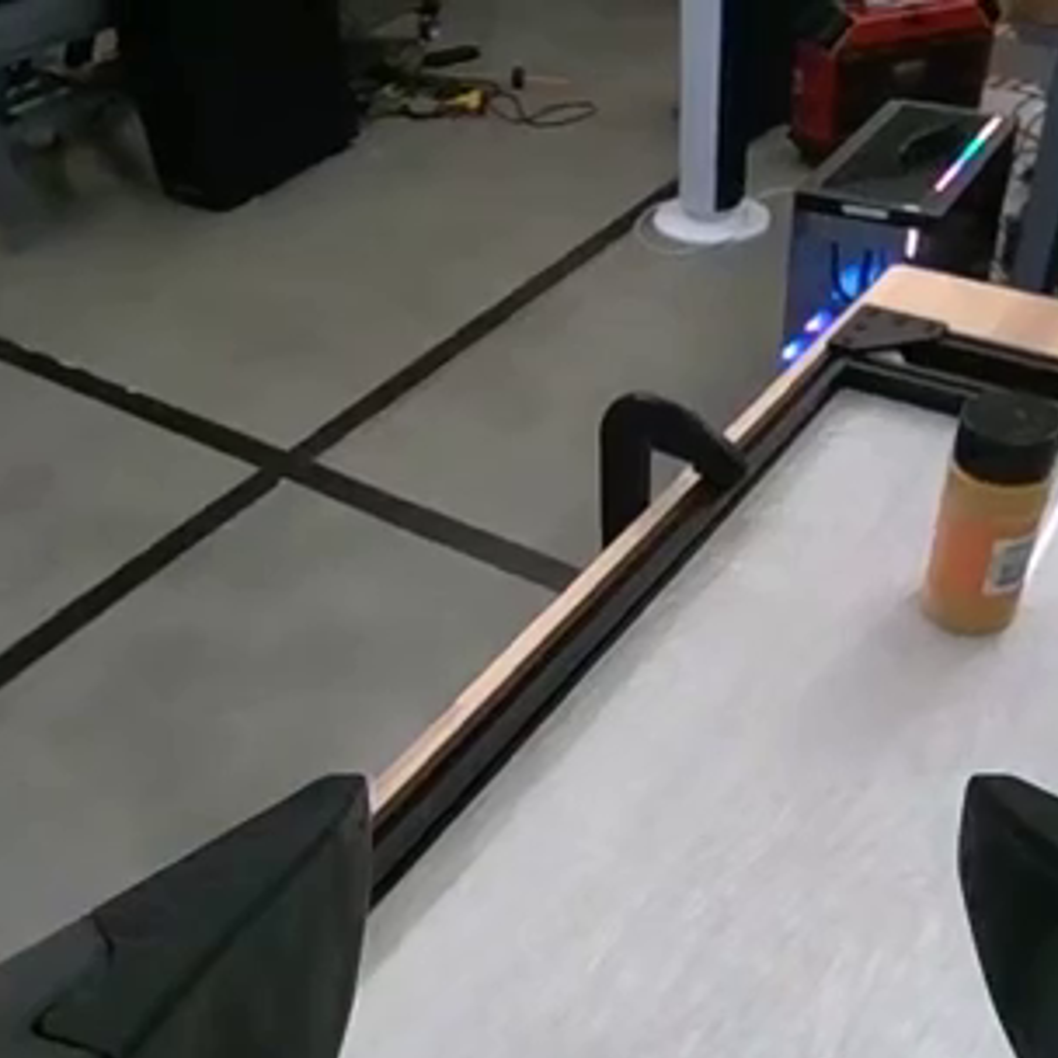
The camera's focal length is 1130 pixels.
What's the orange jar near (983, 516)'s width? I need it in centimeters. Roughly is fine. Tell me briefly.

In reality, the orange jar near (983, 516) is 5 centimeters wide.

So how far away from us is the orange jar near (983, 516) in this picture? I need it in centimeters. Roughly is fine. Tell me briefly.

Along the camera's viewing axis, the orange jar near (983, 516) is 51 centimeters out.

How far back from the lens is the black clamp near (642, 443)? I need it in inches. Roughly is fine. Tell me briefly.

The depth of the black clamp near (642, 443) is 26 inches.

